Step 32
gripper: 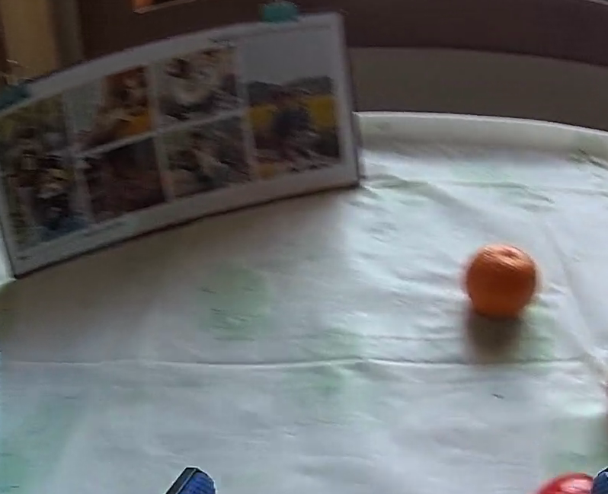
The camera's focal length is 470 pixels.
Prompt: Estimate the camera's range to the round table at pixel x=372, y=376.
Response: ~0.202 meters

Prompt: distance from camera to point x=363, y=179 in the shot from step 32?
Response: ~0.374 meters

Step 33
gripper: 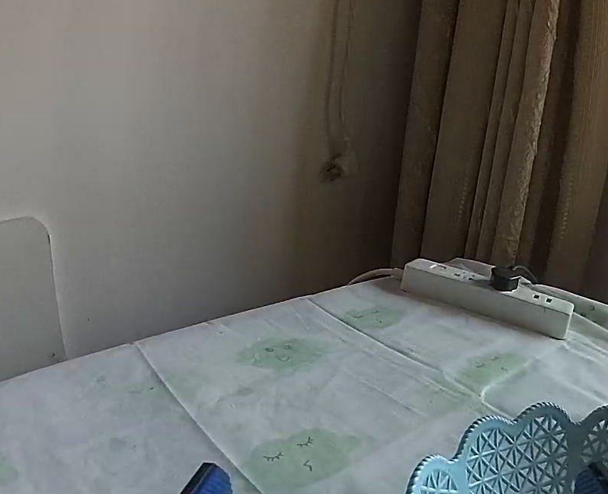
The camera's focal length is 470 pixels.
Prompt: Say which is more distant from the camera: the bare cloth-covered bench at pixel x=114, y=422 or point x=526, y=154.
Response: point x=526, y=154

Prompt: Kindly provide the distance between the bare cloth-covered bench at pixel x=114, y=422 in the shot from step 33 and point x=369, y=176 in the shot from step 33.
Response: ~0.682 meters

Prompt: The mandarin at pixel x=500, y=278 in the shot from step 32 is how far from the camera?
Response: ~0.213 meters

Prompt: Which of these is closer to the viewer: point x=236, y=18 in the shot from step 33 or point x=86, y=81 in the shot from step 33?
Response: point x=86, y=81 in the shot from step 33

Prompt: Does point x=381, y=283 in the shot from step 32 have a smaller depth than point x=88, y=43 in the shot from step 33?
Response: yep

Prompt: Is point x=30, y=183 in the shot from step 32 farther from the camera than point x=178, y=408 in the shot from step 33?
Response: yep

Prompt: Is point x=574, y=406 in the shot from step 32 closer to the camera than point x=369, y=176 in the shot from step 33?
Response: yep

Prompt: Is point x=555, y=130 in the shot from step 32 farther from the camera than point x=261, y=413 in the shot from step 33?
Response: yep

